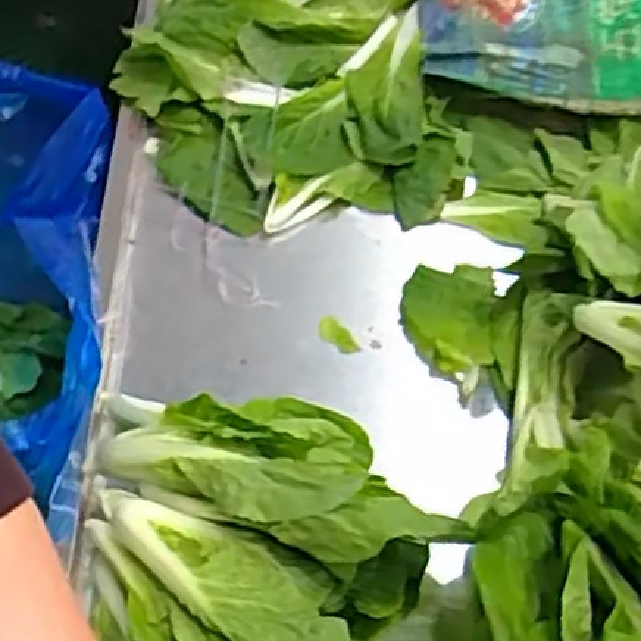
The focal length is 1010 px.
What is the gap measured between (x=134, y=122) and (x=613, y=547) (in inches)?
20.62

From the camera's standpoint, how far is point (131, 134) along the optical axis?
2.697 feet

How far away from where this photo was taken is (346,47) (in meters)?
0.840

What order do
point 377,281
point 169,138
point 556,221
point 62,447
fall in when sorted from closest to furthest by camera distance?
point 62,447
point 556,221
point 377,281
point 169,138

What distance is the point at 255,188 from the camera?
30.21 inches

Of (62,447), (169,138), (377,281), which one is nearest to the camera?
(62,447)

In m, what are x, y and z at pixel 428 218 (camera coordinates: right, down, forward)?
(0.078, -0.074, 0.767)

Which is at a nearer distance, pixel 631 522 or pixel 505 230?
pixel 631 522

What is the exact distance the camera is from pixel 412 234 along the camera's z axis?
0.760 metres

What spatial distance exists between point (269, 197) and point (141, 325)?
0.140 metres

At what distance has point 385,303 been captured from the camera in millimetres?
716

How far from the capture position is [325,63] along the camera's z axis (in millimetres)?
841

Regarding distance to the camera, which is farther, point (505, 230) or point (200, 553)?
point (505, 230)

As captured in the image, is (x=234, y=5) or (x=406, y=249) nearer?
(x=406, y=249)

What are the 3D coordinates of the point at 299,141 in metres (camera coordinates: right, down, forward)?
(-0.018, -0.135, 0.785)

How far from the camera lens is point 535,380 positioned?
63.6cm

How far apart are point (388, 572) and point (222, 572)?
0.111m

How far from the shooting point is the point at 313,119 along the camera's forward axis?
79.9 cm

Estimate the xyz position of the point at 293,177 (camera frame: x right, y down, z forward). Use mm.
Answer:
(-22, -106, 763)

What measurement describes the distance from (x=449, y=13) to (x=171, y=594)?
21.57 inches

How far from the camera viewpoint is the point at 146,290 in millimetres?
731

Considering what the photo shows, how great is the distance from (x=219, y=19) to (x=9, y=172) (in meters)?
0.227

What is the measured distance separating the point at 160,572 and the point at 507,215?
0.387m
